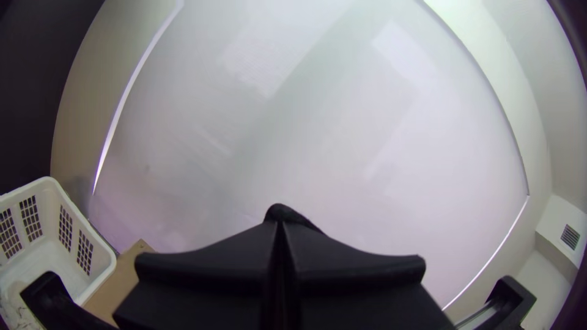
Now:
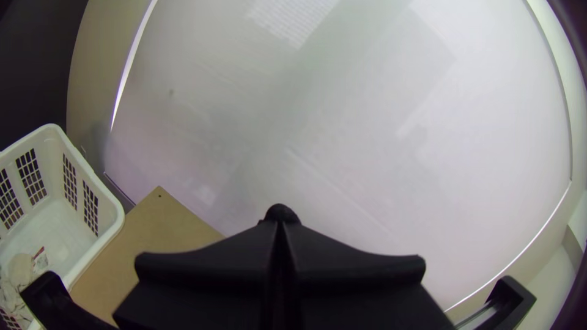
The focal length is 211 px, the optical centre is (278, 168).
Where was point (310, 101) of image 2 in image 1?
[253, 177]
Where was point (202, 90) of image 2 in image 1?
[172, 165]
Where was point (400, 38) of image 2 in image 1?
[324, 120]
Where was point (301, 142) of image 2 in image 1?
[248, 208]
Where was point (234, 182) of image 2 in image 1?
[200, 238]
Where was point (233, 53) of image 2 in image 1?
[195, 138]
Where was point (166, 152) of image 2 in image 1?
[144, 211]
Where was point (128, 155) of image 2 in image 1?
[111, 210]
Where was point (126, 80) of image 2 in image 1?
[110, 146]
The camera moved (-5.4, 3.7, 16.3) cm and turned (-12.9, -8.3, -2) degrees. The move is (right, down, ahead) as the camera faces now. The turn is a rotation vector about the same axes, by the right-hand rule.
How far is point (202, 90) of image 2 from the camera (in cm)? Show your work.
Match in image 1: (172, 165)
Lens distortion: too large to triangulate
Estimated depth ~ 49.3 cm
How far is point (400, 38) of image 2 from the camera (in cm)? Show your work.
Match in image 1: (324, 120)
Lens distortion: too large to triangulate
Estimated depth ~ 33.9 cm
